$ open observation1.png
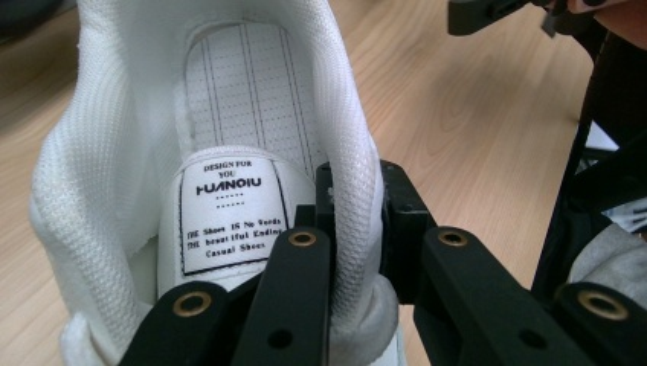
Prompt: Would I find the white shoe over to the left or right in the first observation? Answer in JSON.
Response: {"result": "left"}

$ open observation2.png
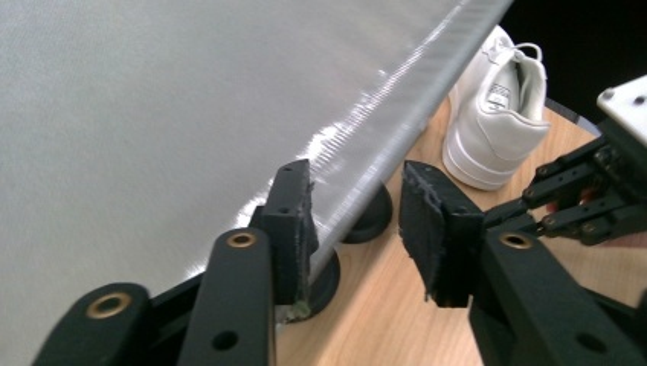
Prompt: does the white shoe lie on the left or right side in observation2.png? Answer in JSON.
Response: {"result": "right"}

